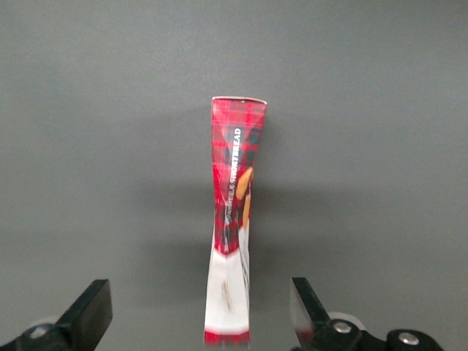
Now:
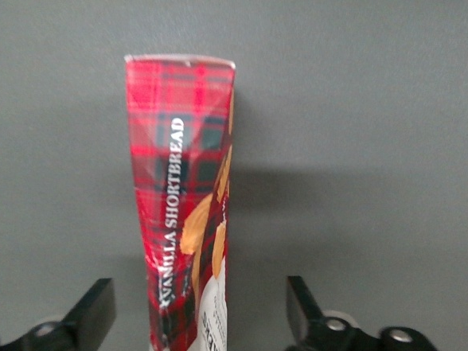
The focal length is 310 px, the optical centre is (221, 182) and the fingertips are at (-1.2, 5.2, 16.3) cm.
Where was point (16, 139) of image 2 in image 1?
[115, 139]
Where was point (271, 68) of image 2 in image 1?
[290, 99]
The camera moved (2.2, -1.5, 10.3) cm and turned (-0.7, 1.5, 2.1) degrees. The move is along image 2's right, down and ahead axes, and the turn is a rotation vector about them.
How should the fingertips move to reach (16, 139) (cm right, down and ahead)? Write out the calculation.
Same point in image 1: (115, 139)
Lens distortion: small
Corrected for the turn = (115, 139) rotated by (0.7, -1.5, -2.1) degrees = (104, 139)
Parallax in x = 104 − 16 = 88 px
Pixels from centre = 104 − 221 = -117 px
Depth = (focal length × move right − pixels from centre × move ahead) / parallax = (310 × 2.2 − (-117) × 10.3) / 88 = (682 − (-1205.1)) / 88 = 1887.1 / 88 = 21.4 cm
Right of the camera ≈ -14.3 cm
Down from the camera ≈ -3.0 cm
From the fingertips = (right, down, depth) − fingertips = (-14.3, -3.0, 21.4) − (-1.2, 5.2, 16.3) = (-13.1, -8.2, 5.1) cm
Between the fingers? no
